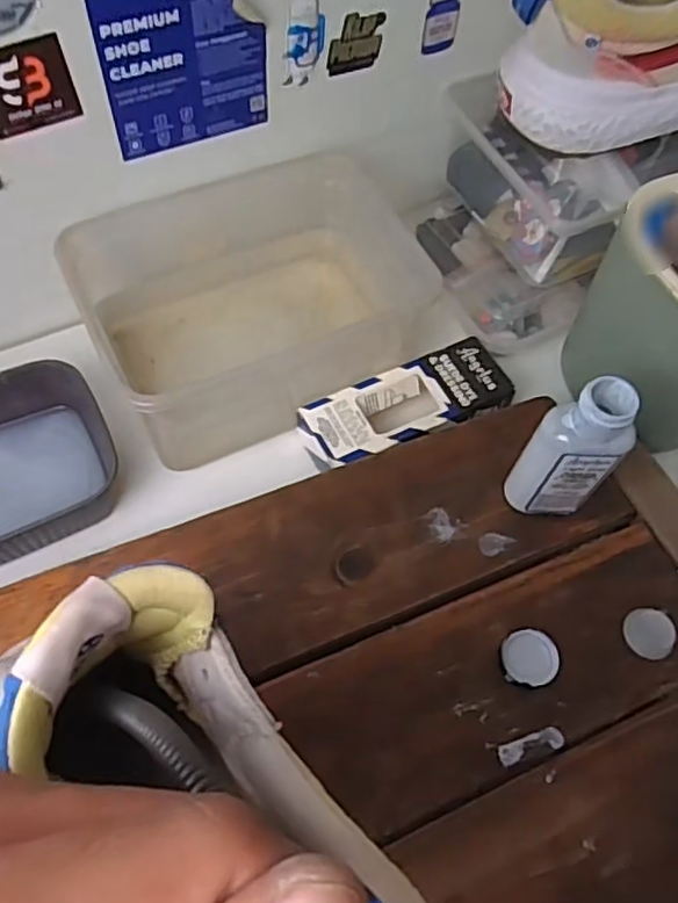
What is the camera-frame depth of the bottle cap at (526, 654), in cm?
37.3
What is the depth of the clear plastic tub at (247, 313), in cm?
49.1
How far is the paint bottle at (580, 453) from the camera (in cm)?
38.3
